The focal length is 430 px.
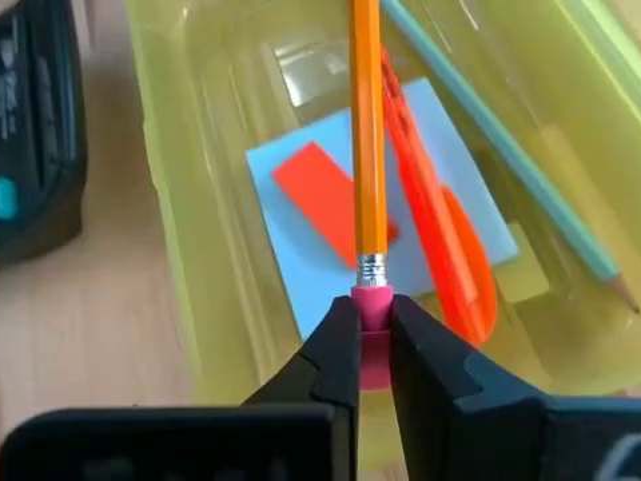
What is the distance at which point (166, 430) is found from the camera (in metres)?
0.035

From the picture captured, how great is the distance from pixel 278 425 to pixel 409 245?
0.360 ft

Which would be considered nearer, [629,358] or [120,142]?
[629,358]

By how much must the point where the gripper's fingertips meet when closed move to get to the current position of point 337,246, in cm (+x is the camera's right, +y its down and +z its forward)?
(-0.8, -1.7, 3.7)

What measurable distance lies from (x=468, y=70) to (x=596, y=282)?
9.0cm

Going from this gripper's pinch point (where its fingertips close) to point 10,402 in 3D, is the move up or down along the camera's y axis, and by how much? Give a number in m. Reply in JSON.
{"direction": "down", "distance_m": 0.042}

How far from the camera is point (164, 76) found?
0.194m

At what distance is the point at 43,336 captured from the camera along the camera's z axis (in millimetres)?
171

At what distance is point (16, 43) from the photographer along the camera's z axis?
0.185 m

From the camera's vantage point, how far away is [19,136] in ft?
0.556

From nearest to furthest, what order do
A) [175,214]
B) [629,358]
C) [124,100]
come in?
[629,358] → [175,214] → [124,100]

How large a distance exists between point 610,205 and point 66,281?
201 mm

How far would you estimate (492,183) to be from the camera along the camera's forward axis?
146 millimetres

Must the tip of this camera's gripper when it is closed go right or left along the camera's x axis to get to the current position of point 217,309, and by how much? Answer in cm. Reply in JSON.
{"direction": "left", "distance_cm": 5.1}

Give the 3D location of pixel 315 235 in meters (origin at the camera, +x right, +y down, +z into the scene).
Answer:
(-0.001, -0.002, 0.150)

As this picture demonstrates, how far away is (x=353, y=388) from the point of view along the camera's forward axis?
6.4 centimetres

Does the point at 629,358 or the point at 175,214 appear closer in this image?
the point at 629,358

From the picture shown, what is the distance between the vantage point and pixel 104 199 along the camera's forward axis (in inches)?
7.29

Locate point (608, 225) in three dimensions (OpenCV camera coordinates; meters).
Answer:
(0.091, -0.005, 0.133)

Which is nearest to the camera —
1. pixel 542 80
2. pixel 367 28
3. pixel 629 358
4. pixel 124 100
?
pixel 367 28

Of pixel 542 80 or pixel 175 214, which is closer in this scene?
pixel 542 80

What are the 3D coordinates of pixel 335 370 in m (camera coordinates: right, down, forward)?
(0.002, 0.020, 0.068)

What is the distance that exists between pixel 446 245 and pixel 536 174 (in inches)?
1.76

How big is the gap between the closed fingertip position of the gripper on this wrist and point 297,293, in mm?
42

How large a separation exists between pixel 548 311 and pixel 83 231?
0.583 feet

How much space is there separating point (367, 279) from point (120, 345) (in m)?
0.111

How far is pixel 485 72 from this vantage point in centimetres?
16.2
